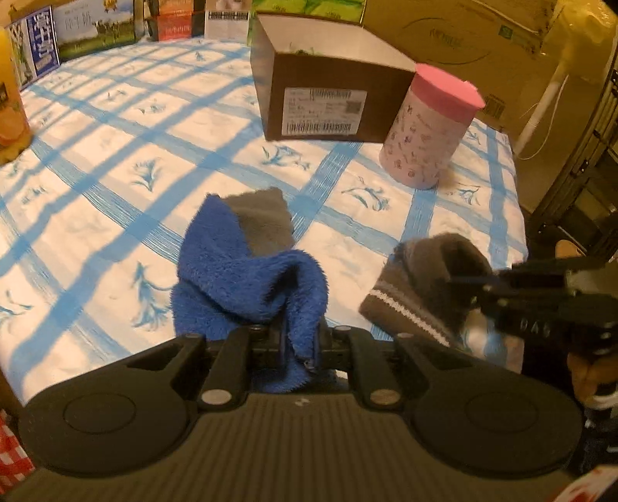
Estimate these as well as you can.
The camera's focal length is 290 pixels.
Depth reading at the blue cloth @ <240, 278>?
13.4 centimetres
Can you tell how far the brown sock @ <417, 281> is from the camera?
21.2 centimetres
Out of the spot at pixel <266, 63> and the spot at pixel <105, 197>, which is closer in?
The spot at pixel <105, 197>
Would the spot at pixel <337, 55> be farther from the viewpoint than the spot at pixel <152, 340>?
Yes
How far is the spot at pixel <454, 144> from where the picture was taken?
28.7 centimetres
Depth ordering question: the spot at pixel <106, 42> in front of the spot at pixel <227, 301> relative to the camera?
No
